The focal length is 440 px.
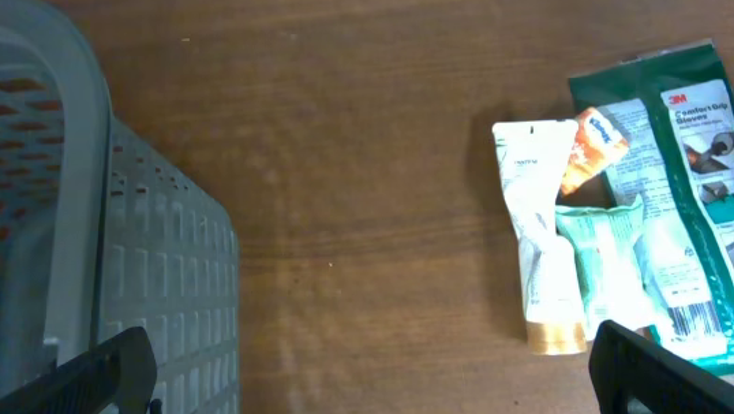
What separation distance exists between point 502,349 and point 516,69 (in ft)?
0.924

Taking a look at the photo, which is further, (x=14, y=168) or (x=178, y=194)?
(x=14, y=168)

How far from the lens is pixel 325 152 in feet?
1.516

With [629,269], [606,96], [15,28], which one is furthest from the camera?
[606,96]

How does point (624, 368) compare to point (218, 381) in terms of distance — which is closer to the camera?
point (624, 368)

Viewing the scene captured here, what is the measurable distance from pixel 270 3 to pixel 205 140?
175 mm

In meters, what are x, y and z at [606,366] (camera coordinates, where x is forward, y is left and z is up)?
(0.089, -0.049, -0.032)

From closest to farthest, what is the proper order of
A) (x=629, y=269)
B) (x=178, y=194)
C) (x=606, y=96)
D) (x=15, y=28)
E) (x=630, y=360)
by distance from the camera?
1. (x=630, y=360)
2. (x=15, y=28)
3. (x=178, y=194)
4. (x=629, y=269)
5. (x=606, y=96)

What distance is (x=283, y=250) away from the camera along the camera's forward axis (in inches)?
17.64

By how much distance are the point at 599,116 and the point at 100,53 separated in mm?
548

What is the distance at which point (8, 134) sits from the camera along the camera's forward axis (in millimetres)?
292

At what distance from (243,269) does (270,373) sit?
0.103 m

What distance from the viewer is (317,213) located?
1.481 feet

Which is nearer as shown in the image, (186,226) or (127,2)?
(186,226)

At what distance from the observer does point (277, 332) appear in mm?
434

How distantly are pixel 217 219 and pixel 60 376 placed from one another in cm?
33.5

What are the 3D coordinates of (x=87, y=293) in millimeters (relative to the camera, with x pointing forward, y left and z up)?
(167, 104, -32)

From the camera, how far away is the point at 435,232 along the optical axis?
435 millimetres

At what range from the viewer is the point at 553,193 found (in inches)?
15.51

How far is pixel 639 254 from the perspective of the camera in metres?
0.397

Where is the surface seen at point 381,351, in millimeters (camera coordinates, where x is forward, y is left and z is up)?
(421, -14, -136)

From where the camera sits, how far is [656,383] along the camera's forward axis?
0.074 m

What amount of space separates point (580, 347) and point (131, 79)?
0.535 meters
